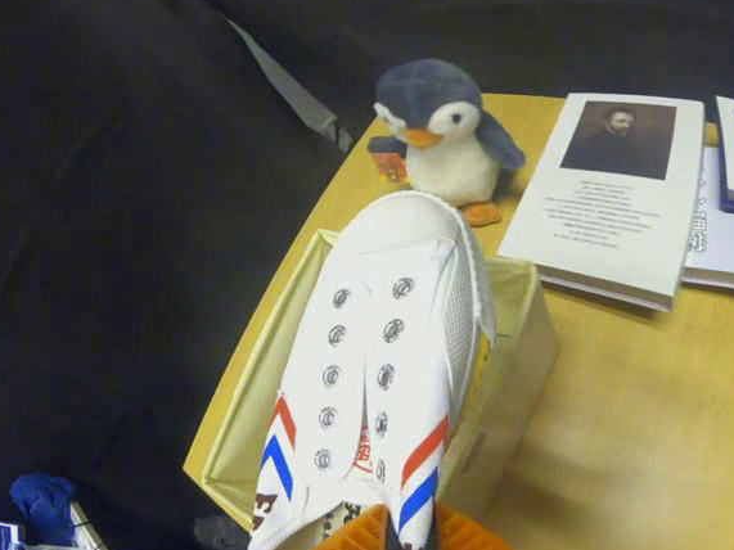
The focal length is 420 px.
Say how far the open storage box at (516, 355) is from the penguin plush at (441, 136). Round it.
It comes to 26 cm.
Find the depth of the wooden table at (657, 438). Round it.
That's 29 cm.
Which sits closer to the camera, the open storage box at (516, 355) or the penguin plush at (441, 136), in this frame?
That would be the open storage box.
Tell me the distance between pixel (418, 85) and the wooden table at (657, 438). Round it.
roughly 43 cm
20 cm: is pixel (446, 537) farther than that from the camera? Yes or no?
No.
